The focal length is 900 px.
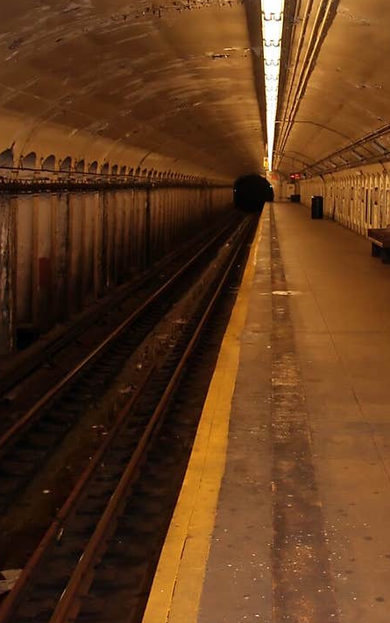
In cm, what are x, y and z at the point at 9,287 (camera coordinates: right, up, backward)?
(-283, 37, -1390)

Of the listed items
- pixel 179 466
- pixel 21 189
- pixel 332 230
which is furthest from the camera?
pixel 332 230

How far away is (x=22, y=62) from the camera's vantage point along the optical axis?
1065cm

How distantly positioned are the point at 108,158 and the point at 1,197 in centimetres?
723

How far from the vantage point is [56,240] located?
16989mm

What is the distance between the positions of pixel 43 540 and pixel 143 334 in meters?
10.4

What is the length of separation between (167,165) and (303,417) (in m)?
23.2

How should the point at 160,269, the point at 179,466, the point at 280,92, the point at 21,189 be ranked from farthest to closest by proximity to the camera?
1. the point at 160,269
2. the point at 280,92
3. the point at 21,189
4. the point at 179,466

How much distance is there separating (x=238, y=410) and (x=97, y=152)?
11.6 m

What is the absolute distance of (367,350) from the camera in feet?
38.3

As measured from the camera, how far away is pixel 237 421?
8245 mm

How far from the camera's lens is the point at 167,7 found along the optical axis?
10.2 m

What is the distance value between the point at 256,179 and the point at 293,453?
69.4m

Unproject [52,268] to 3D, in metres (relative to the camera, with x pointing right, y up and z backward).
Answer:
(-2.65, 0.82, -16.92)

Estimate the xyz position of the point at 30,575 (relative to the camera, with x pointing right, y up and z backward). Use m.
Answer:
(-1.15, -1.85, -6.44)

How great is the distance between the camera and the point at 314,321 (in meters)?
14.2

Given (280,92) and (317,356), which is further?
(280,92)

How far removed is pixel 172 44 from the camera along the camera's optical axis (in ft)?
41.3

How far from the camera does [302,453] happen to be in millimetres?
7201

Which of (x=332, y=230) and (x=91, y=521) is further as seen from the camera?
(x=332, y=230)

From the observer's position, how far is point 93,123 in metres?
16.6

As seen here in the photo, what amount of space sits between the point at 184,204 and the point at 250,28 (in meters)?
28.0

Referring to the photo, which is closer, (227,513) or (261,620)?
(261,620)
